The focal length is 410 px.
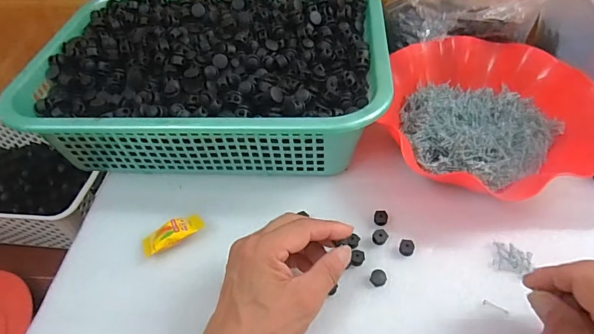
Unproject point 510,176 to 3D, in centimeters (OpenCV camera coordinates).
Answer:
(20.6, 0.9, 40.1)

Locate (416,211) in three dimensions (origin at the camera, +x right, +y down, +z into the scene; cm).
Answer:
(11.8, 4.5, 40.6)

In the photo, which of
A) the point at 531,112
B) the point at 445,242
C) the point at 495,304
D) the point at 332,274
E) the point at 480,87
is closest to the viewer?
the point at 332,274

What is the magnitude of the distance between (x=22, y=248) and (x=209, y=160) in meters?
0.489

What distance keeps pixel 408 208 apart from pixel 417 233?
2.8cm

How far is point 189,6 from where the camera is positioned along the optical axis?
1.768ft

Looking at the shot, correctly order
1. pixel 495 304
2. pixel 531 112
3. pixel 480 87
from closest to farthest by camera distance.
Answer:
pixel 495 304, pixel 531 112, pixel 480 87

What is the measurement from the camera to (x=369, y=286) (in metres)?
0.356

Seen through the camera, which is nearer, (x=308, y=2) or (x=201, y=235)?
(x=201, y=235)

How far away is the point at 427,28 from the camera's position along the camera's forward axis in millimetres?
459

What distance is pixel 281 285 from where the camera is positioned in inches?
11.31

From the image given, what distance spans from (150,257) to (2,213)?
387mm

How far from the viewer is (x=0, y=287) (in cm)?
60.2

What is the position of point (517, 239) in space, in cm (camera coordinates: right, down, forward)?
(20.3, 6.7, 38.0)

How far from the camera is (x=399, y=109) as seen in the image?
0.483 meters

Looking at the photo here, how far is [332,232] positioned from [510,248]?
0.582ft

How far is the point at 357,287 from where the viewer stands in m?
0.356

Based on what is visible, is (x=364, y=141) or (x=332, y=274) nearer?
(x=332, y=274)

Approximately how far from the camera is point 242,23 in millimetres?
496

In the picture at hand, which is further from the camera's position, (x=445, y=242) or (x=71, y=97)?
(x=71, y=97)

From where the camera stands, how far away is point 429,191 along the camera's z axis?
420 millimetres

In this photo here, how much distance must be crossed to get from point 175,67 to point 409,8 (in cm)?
28.3

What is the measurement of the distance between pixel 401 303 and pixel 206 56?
335 millimetres
